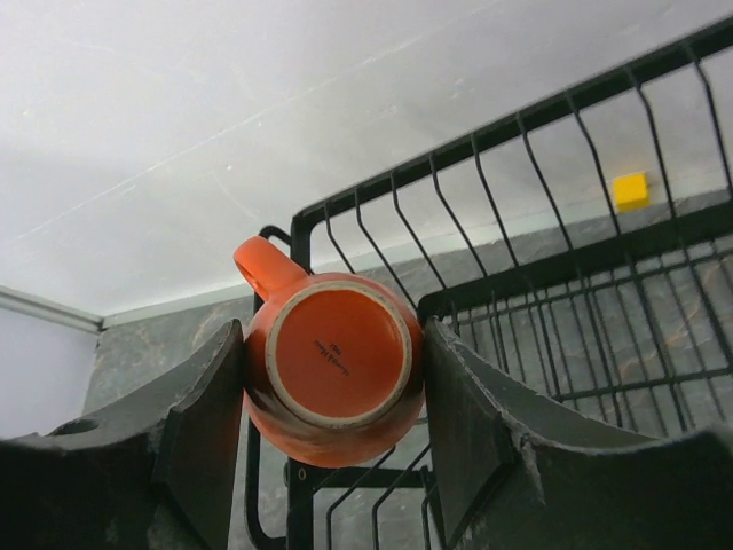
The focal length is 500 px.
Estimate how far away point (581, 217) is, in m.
0.461
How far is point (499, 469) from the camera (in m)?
0.076
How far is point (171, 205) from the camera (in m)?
0.549
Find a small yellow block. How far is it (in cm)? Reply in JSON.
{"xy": [630, 189], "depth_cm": 43.3}
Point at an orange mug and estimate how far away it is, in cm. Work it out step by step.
Position in the image: (333, 378)
Edge pixels: (326, 274), (341, 466)
Apparent span = sqrt((341 - 326)^2 + (466 - 274)^2) = 193 px
Real span ≈ 5.1 cm
Distance = focal length * real span / apparent span = 500 * 5.1 / 193 = 13.2 cm
